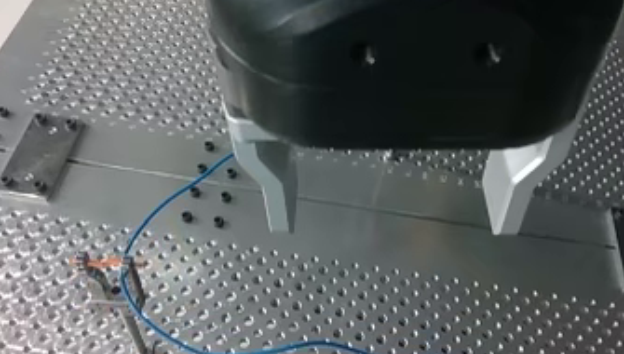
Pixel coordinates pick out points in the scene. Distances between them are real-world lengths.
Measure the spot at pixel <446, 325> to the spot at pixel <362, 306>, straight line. 80 mm.
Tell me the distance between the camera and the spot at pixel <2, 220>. 543 mm.
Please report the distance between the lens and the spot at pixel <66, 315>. 494 mm.
